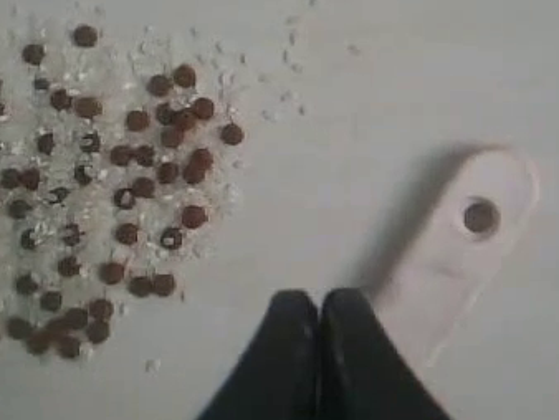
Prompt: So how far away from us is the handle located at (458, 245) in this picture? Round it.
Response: 25 cm

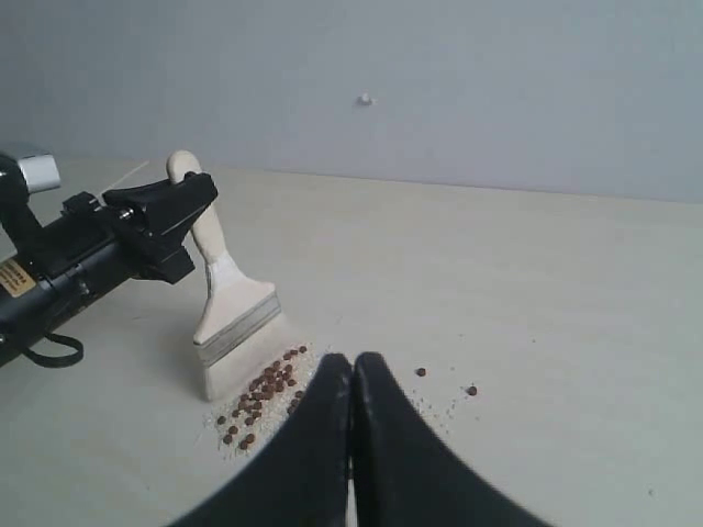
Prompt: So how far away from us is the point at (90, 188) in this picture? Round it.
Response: 100 cm

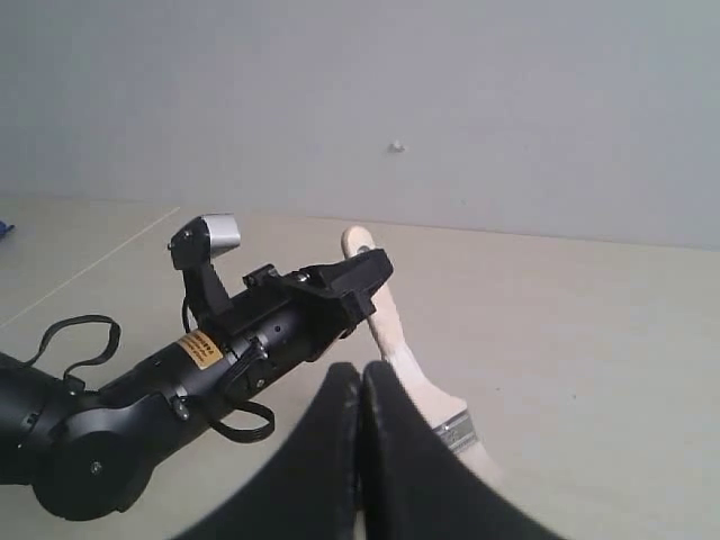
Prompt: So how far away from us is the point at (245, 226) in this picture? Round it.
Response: 89 cm

